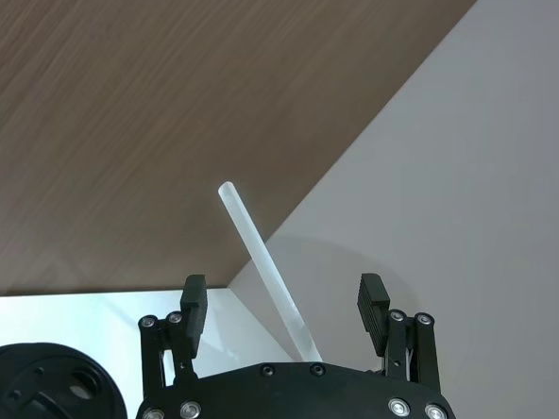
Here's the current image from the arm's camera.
**Question:** Determine whether the point at <109, 198> or the point at <42, 129> is closer to the camera.
**Answer:** the point at <42, 129>

**Question:** For this image, determine the depth of the point at <71, 244>. Roughly is fine. Don't use digits.
**Answer:** thirty-six centimetres

**Question:** With the point at <296, 57> as zero, what's the depth of the point at <301, 268>? Roughly is fine. Don't use digits.
**Answer:** thirty-one centimetres

**Question:** Which is nearest the camera out of the point at <160, 133> and the point at <247, 116>?
**Answer:** the point at <160, 133>

